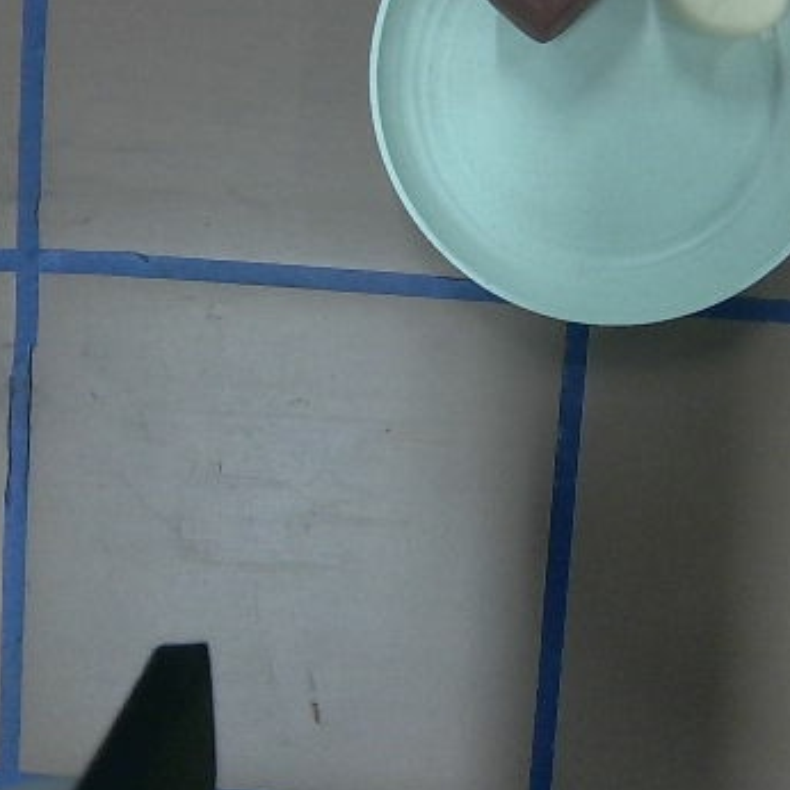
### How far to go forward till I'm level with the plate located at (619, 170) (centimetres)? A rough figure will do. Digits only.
30

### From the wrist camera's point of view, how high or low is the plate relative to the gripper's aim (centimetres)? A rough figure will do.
8 up

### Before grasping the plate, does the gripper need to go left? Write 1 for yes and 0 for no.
0

